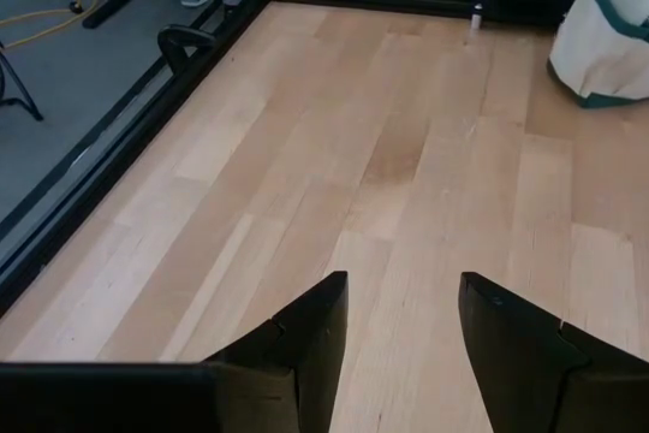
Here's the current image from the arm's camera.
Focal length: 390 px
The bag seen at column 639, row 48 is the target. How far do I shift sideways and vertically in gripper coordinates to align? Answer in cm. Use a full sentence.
Aligning the claw with the bag seen at column 639, row 48 in the tool frame takes 24 centimeters right and 8 centimeters up.
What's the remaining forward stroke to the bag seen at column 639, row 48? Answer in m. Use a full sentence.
Depth-wise, along the approach, the bag seen at column 639, row 48 lies in front of the fingers by 0.29 meters.
